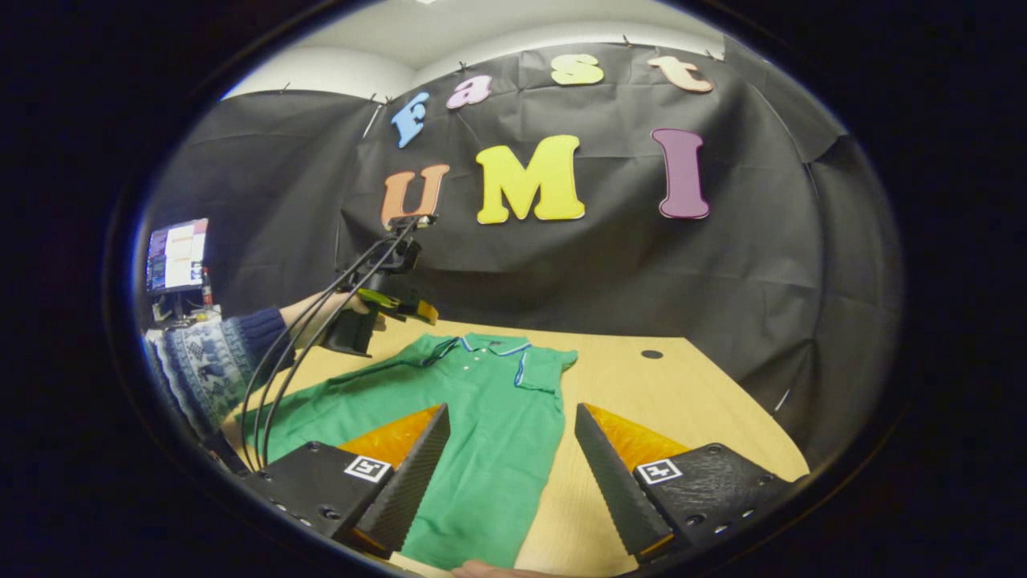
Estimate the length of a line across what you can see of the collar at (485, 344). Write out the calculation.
True size ≈ 15.5 cm
Edges: (460, 342), (527, 348)
Size in the image = sqrt((527 - 460)^2 + (348 - 342)^2) = 67 px
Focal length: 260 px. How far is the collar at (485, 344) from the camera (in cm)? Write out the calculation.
Depth = focal length * true size / size in the image = 260 * 15.5 / 67 = 60.1 cm
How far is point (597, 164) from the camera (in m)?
0.594
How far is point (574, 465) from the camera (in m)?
0.222
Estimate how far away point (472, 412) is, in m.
0.331
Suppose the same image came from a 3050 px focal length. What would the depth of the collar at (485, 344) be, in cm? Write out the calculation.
Depth = focal length * true size / size in the image = 3050 * 15.5 / 67 = 705.6 cm
